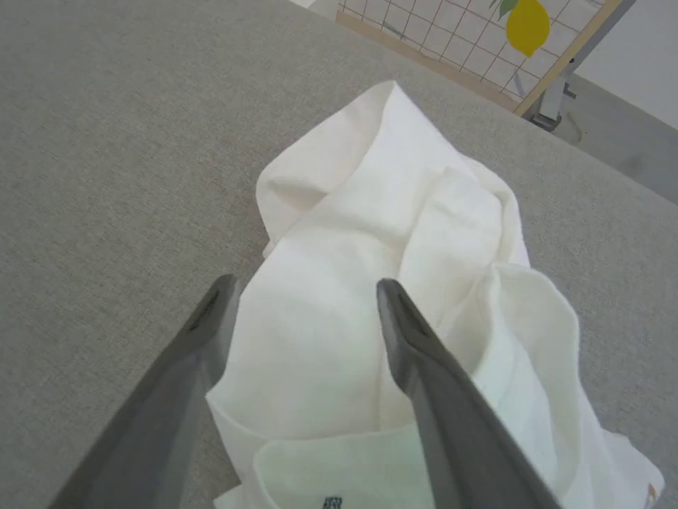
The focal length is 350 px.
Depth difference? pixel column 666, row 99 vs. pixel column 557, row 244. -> 20.9 inches
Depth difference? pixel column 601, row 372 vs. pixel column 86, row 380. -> 2.6 inches
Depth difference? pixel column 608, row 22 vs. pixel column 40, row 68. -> 19.7 inches
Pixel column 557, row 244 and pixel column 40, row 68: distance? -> 15.1 inches
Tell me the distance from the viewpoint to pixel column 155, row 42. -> 9.7 inches
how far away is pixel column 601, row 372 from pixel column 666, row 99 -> 34.4 inches
